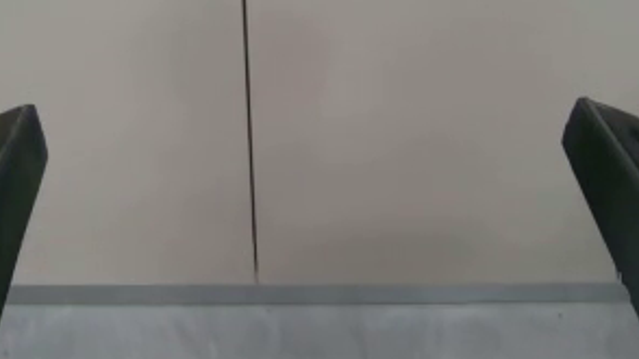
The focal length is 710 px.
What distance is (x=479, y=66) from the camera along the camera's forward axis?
574 millimetres

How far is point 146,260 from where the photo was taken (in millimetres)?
736

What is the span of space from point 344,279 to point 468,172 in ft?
0.633

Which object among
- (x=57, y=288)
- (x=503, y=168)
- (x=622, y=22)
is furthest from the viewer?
(x=57, y=288)

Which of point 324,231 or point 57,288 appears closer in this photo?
point 324,231

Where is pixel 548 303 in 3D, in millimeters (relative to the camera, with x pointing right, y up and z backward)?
(288, -155, -919)

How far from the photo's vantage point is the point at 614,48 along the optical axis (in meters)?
0.567

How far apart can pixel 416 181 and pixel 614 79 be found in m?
0.188

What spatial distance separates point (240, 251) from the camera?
73.3 cm

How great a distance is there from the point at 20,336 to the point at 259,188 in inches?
16.20

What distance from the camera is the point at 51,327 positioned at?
33.89 inches

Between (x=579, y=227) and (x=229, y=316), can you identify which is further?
(x=229, y=316)

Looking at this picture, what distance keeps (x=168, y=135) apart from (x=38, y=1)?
0.531 ft

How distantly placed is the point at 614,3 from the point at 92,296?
67.5 cm

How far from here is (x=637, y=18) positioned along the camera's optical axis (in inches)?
21.58

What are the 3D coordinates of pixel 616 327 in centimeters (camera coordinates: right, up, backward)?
(36.3, -18.1, -90.0)

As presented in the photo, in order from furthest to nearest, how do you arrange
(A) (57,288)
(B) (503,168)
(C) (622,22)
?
(A) (57,288) > (B) (503,168) > (C) (622,22)

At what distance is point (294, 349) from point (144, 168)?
0.334m

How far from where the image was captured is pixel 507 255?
755 millimetres

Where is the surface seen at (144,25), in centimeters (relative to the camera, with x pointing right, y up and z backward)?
(-13.5, 11.9, -52.8)

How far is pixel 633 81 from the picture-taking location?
0.594 m

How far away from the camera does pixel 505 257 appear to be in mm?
758

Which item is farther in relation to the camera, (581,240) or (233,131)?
(581,240)
